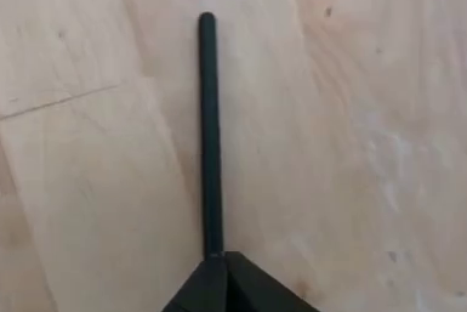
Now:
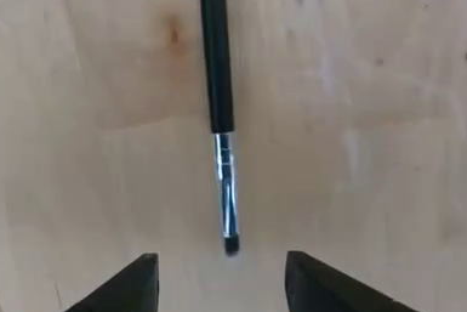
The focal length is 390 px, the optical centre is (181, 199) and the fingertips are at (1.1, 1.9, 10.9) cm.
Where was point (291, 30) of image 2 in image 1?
[390, 281]
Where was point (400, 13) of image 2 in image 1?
out of view
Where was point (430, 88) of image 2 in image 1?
out of view
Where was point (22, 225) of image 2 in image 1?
out of view
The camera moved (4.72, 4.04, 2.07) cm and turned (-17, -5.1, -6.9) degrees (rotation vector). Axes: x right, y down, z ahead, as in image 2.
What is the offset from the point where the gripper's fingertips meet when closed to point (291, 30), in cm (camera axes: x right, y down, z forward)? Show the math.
Same point in image 1: (390, 281)
Lens distortion: small
With the camera's turn undone = (390, 281) rotated by (17, 5.1, 6.9) degrees = (426, 193)
Shift in y = 193 - 30 = 163 px
Pixels from centre = 193 - 199 = -6 px
Depth = (focal length × move down - pixels from centre × move ahead) / shift = (390 × 4.04 - (-6) × 2.07) / 163 = (1575.6 - (-12.42)) / 163 = 1588.02 / 163 = 9.7 cm
Right of the camera = (x - centre x) × depth / focal length = (291 - 181) × 9.7 / 390 = 2.7 cm
Down from the camera = (y - centre y) × depth / focal length = (30 - 199) × 9.7 / 390 = -4.2 cm
Offset = (right, down, depth) - fingertips = (2.7, -4.2, 9.7) - (1.1, 1.9, 10.9) = (1.6, -6.1, -1.2) cm
Between the fingers? no
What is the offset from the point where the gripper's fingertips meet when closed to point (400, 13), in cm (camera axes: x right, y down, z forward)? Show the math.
Same point in image 1: out of view, so can't triangulate
Depth ≈ 9.5 cm
Right of the camera = (x - centre x) × depth / focal length = (400 - 181) × 9.5 / 390 = 5.3 cm
Down from the camera = (y - centre y) × depth / focal length = (13 - 199) × 9.5 / 390 = -4.5 cm
Offset = (right, down, depth) - fingertips = (5.3, -4.5, 9.5) - (1.1, 1.9, 10.9) = (4.2, -6.4, -1.4) cm
Between the fingers? no
